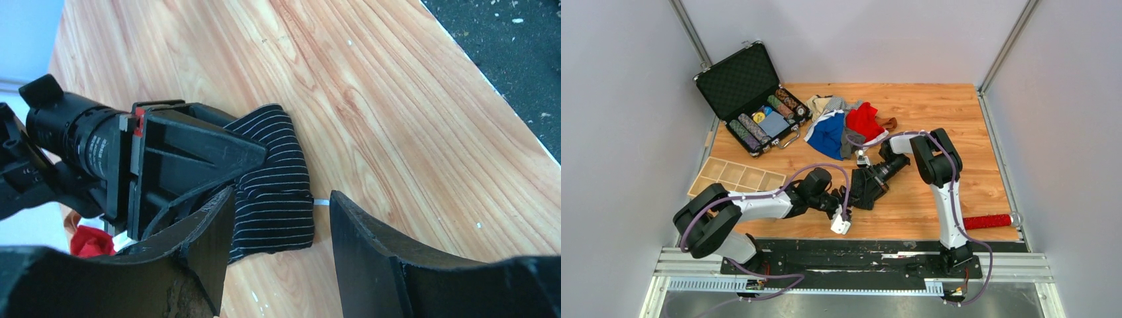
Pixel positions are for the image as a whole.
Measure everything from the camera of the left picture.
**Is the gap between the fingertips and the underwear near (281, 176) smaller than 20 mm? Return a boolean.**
False

